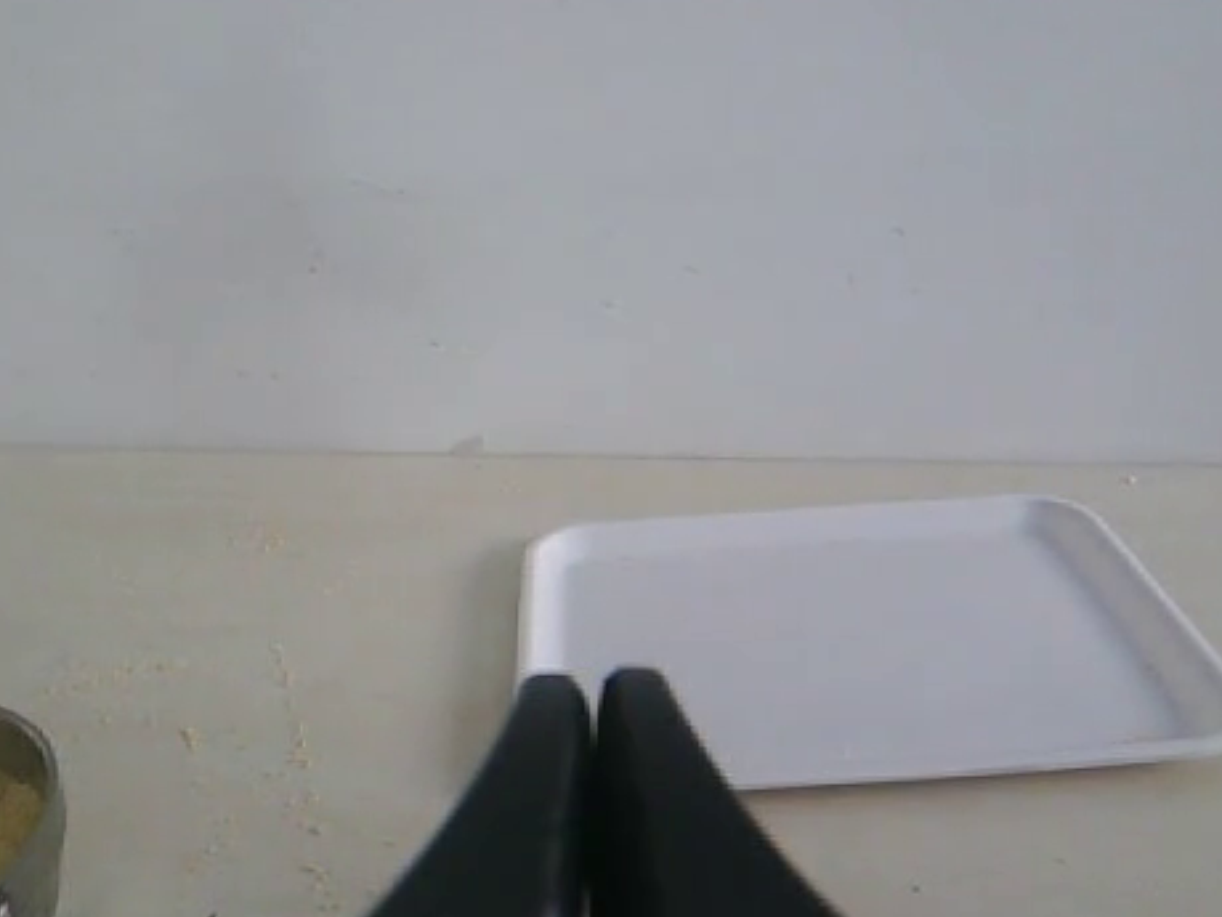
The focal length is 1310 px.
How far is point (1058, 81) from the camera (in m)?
0.598
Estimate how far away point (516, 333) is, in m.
0.702
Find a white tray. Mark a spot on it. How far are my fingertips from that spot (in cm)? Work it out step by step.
Where the fingertips would meet: at (594, 764), depth: about 12.0 cm
White tray: at (904, 641), depth: about 53.3 cm
Forward = object depth - fingertip depth = 53.3 - 12.0 = 41.3 cm
Right of the fingertips: about 12.4 cm
Down from the fingertips: about 6.0 cm
Straight-line distance = sqrt(forward^2 + right^2 + down^2) = sqrt(41.3^2 + 12.4^2 + 6.0^2) = 43.5 cm
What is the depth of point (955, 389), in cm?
67.1
